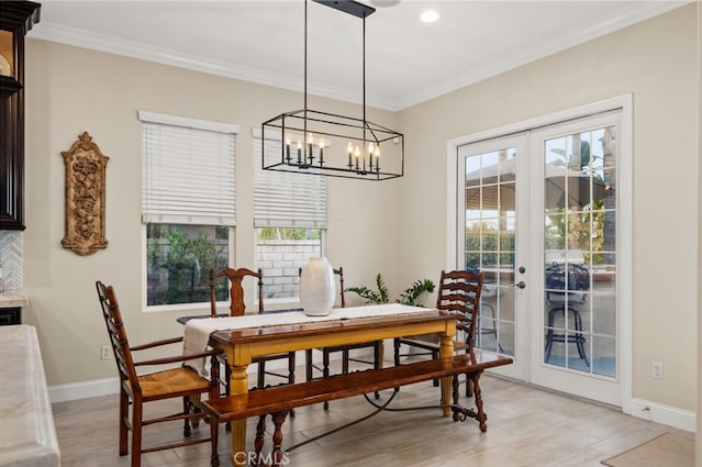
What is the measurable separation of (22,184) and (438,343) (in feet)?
11.5

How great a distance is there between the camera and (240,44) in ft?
14.4

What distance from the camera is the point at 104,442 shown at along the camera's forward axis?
3.19 meters

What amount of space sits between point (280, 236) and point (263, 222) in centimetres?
28

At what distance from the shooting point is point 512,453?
303 cm

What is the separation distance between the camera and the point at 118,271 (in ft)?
14.1

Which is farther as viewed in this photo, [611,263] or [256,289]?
[256,289]

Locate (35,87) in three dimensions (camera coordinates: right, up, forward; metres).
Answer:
(-2.53, 1.17, 3.98)

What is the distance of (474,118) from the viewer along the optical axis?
505 cm

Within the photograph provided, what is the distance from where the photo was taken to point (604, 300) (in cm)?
400

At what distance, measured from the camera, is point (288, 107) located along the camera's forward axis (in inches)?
208

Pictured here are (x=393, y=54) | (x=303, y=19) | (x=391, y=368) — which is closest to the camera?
(x=391, y=368)

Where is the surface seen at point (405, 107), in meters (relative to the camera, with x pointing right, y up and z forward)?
(0.66, 1.51, 5.94)

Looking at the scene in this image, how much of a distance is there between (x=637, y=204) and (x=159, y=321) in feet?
13.4

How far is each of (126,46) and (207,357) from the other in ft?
9.50

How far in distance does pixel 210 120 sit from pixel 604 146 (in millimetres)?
3518

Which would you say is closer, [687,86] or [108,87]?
[687,86]

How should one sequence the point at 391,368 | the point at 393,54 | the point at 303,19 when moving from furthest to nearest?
the point at 393,54 → the point at 303,19 → the point at 391,368

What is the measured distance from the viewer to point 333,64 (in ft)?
15.9

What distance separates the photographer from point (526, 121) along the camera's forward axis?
4.51 m

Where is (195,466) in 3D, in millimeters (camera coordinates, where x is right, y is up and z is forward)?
(-894, -1335, 2841)

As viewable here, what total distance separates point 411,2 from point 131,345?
3676 mm

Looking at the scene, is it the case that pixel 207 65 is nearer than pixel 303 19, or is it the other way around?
pixel 303 19
